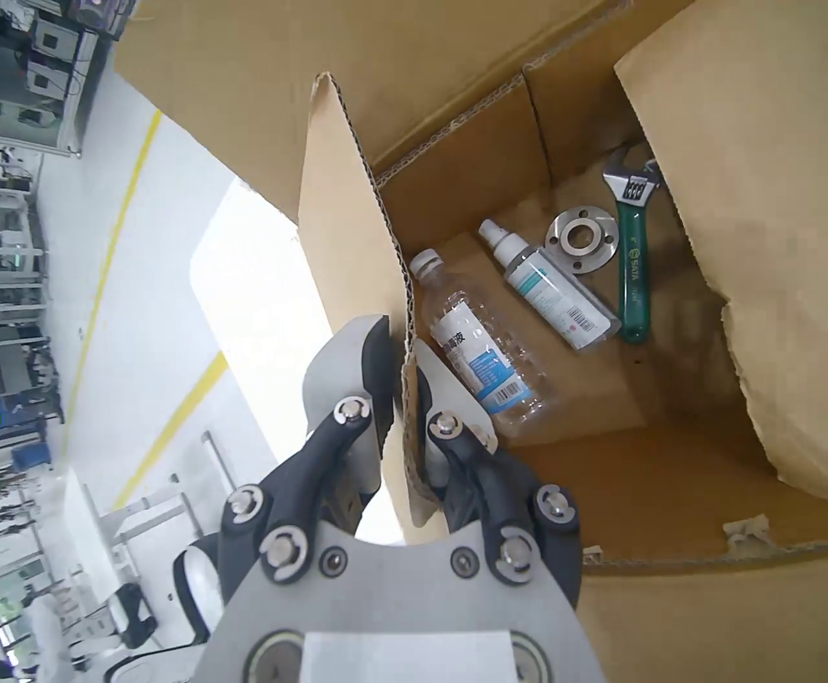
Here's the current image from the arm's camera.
> In this picture, how far from the camera is the green-handled wrench near (631, 185)?
Approx. 21.7 cm.
> From this photo, how wide is the small labelled bottle near (579, 316)?
Approx. 3.4 cm.
> Next: overall length of the small labelled bottle near (579, 316).
Approx. 13.4 cm.
> How far apart, point to point, are the green-handled wrench near (631, 185) and the cardboard box near (481, 110)?
Approx. 14.5 cm.
